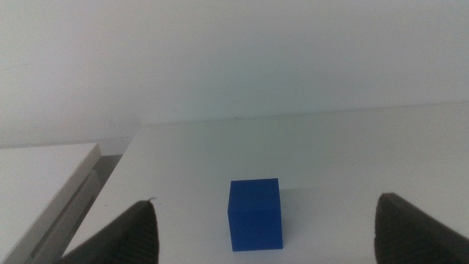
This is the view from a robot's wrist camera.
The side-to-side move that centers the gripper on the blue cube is 0.002 m to the left.
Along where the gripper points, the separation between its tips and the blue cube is 0.197 m.
